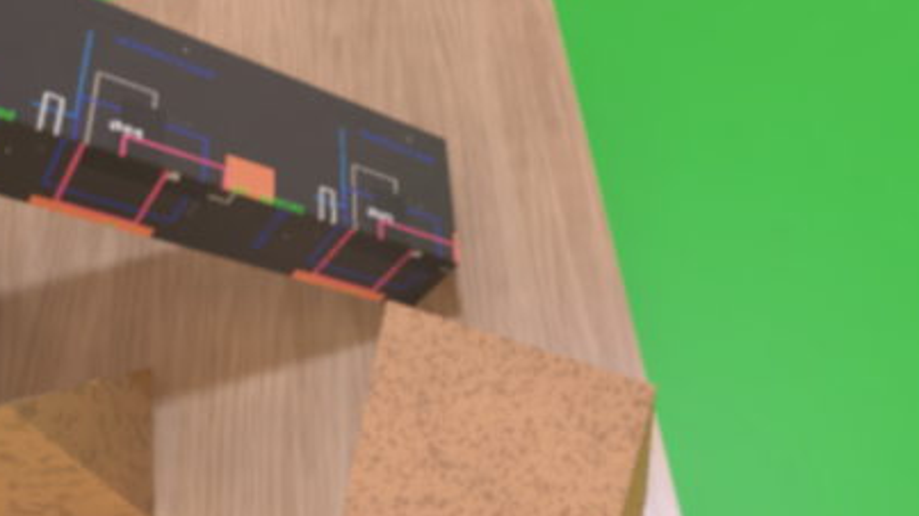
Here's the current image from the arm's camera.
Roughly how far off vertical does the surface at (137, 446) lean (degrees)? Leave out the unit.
0
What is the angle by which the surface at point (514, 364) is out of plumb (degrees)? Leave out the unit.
49
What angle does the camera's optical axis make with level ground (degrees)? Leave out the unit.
54
